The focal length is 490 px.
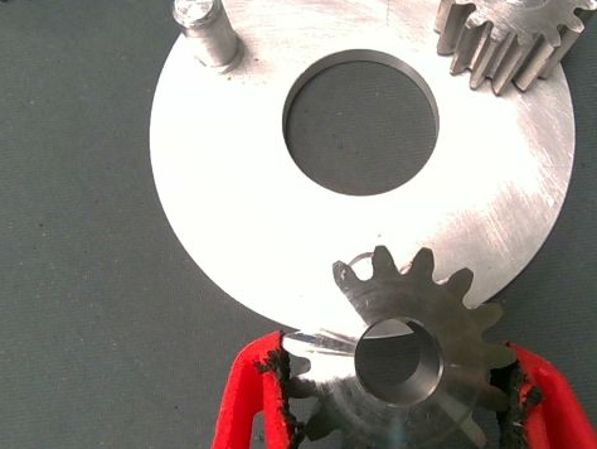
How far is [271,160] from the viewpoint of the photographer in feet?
0.508

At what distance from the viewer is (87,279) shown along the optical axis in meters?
0.161

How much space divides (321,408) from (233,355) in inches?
2.98

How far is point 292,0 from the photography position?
0.164 m

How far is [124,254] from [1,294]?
41mm

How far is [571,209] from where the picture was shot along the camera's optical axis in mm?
149

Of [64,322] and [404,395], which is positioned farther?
[64,322]

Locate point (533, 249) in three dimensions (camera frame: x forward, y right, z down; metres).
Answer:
(0.143, 0.071, 0.007)

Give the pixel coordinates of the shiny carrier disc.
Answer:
(229, 203)

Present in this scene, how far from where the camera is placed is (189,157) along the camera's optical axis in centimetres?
15.7

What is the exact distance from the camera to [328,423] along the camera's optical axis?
0.080 metres

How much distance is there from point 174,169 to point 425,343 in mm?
102

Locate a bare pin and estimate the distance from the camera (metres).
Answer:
(205, 28), 0.140 metres

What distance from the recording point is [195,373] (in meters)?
0.152

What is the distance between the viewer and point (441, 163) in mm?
149

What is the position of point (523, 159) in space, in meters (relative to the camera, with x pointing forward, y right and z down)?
(0.147, 0.070, -0.020)

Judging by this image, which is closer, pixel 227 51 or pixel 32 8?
pixel 227 51

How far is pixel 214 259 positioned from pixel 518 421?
101mm
